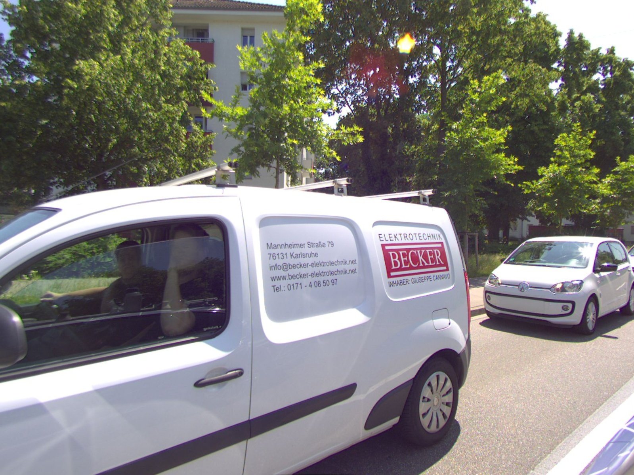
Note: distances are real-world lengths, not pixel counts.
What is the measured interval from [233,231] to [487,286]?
6.02 meters

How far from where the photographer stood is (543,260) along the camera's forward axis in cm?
798

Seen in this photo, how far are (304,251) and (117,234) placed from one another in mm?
964

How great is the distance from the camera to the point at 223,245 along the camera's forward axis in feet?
6.39

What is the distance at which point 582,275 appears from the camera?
5991 mm

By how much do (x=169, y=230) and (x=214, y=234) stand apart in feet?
1.05

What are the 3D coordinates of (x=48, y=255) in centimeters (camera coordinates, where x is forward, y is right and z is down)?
(147, -100, 6)

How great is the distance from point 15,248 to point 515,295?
663cm

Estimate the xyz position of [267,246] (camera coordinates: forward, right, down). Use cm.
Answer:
(208, -26, 5)

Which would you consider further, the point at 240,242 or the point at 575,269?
the point at 575,269

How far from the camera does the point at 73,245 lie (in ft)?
5.05

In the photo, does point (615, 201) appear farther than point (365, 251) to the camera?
Yes

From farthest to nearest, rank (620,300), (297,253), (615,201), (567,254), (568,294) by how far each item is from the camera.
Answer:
1. (615,201)
2. (567,254)
3. (620,300)
4. (568,294)
5. (297,253)

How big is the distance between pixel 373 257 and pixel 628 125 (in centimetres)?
3929

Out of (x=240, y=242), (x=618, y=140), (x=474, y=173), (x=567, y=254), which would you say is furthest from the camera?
(x=618, y=140)

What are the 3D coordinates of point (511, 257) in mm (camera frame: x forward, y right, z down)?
(7286, 3608, 346)

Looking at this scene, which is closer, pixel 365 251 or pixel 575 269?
pixel 365 251

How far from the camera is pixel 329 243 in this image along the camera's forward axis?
91.2 inches

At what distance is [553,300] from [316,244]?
520cm

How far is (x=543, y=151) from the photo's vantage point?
76.7ft

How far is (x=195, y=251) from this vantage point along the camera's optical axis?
5.98 ft

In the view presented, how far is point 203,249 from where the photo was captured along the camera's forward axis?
2.02 m

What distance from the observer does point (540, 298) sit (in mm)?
6207
